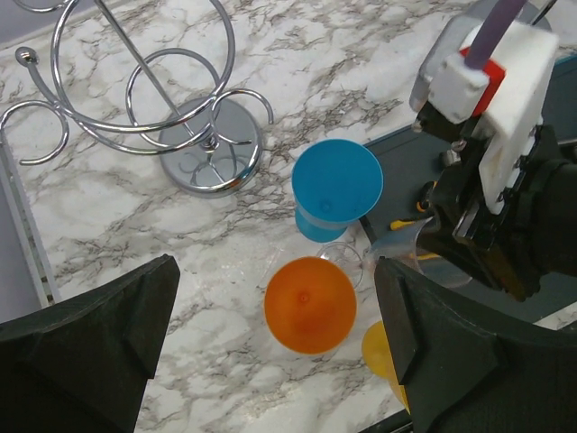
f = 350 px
gap fingertips the blue cup at (337, 175) (mm): 214
